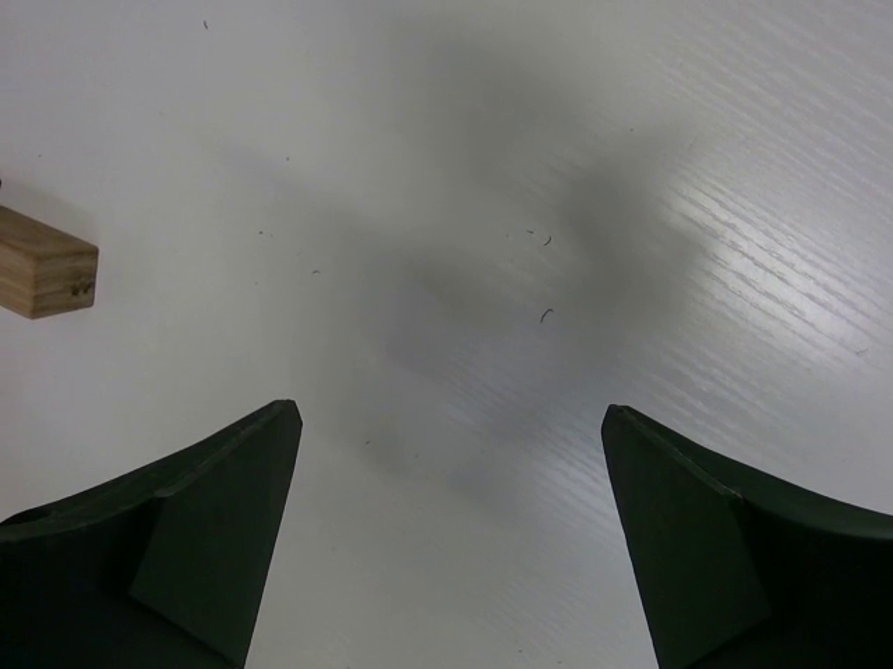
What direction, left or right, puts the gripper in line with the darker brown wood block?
left

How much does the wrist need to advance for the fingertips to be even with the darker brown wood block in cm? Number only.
9.1

